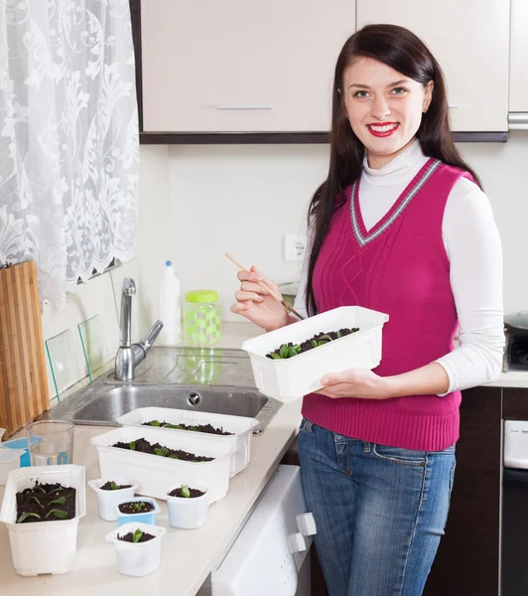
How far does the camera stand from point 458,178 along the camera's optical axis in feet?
5.15

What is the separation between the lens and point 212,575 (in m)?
1.39

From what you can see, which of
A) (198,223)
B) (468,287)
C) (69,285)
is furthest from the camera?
(198,223)

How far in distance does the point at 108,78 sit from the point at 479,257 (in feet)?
3.55

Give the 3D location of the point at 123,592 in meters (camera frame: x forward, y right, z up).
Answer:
(1.22, -0.20, -0.41)

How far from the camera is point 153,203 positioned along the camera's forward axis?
2.74m

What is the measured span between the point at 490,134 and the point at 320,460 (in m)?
1.13

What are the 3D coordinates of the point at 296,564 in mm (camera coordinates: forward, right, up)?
(1700, 64, -525)

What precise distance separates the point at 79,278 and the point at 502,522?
50.2 inches

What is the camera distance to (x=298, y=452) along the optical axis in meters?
1.80

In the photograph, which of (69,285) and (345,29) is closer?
(69,285)

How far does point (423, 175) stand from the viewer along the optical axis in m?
1.61

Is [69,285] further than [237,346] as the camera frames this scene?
No

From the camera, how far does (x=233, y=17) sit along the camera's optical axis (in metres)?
2.38

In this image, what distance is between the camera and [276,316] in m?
1.77

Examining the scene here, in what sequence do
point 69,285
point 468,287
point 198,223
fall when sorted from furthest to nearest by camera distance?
1. point 198,223
2. point 69,285
3. point 468,287

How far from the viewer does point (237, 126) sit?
2.43 meters

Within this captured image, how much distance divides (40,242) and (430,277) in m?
0.81

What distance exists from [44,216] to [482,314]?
90 cm

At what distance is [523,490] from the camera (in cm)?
225

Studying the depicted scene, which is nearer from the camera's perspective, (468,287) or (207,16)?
(468,287)

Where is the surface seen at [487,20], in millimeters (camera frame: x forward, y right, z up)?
(2271, 589, 730)

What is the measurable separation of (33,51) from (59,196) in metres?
0.29
